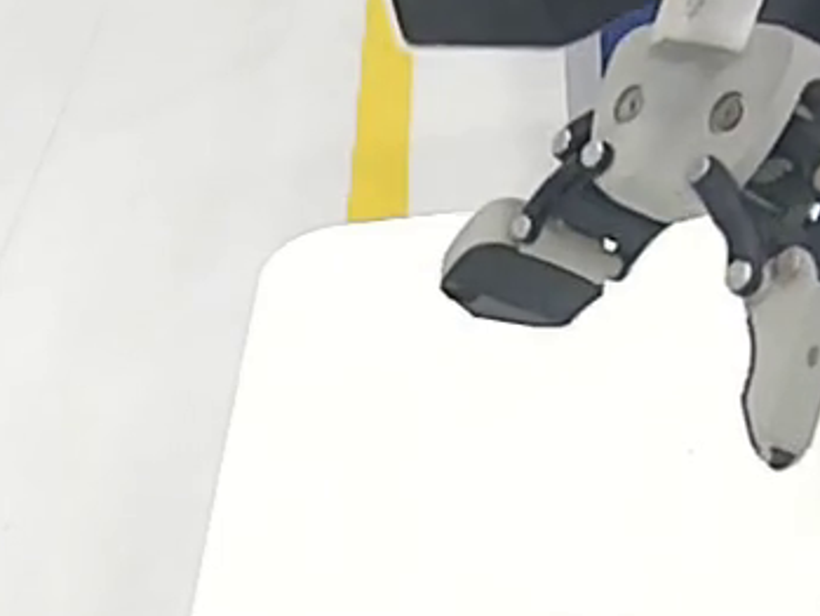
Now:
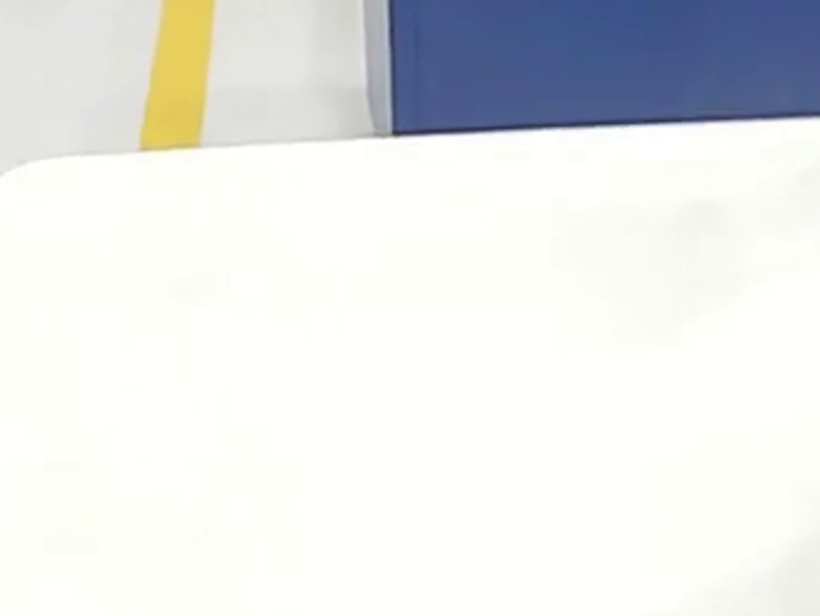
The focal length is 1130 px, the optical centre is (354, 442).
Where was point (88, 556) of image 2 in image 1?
[405, 587]
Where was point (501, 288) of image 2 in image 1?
hidden
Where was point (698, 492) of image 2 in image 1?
out of view
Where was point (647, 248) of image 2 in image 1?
out of view
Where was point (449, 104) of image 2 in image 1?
hidden
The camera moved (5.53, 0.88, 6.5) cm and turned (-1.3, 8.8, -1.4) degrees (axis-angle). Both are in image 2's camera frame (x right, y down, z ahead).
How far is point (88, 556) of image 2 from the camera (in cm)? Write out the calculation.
In image 1: (405, 587)
Lens distortion: small
With the camera's turn undone = (405, 587) rotated by (1.3, -8.8, 1.4) degrees = (228, 561)
Parallax in x = 228 − 88 = 140 px
Pixels from centre = 228 − 354 = -126 px
Depth = (focal length × move right − pixels from centre × move ahead) ÷ parallax = (1130 × 5.53 − (-126) × 6.5) ÷ 140 = (6248.9 − (-819)) ÷ 140 = 7067.9 ÷ 140 = 50.5 cm
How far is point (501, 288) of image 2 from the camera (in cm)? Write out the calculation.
In image 1: hidden, so can't triangulate
Depth ≈ 60.7 cm
